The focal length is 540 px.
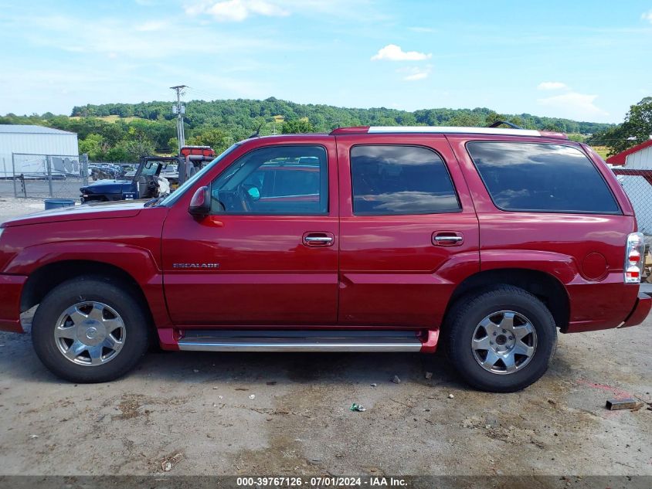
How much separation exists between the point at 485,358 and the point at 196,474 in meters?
2.31

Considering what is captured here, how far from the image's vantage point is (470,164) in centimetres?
418

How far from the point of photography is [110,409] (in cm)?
383

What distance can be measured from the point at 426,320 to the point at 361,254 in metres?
0.74

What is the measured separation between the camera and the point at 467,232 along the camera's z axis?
4.00 meters

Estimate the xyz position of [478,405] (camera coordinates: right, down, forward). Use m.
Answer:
(1.13, 1.20, 3.99)

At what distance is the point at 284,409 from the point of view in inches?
152

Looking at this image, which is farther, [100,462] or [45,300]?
[45,300]

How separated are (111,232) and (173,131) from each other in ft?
256

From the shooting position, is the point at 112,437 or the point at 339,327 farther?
the point at 339,327

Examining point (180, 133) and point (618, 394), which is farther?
point (180, 133)

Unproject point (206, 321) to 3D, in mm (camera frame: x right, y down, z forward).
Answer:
(-922, 597, 4144)

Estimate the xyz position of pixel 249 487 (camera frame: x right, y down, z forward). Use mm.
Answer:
(-423, 1340, 2955)

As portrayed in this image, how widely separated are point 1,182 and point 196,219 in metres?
34.7

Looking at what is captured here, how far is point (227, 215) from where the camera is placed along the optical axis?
4.05 meters

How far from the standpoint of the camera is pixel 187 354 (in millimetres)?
4937

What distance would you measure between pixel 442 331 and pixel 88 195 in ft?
34.0

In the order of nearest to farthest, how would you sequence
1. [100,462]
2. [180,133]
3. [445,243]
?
[100,462] → [445,243] → [180,133]

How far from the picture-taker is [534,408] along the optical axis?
3.98 meters

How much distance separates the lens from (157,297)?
4.05 metres

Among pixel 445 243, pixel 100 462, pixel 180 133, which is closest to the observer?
pixel 100 462

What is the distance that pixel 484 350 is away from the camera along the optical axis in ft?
13.7

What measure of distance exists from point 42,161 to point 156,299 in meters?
34.2
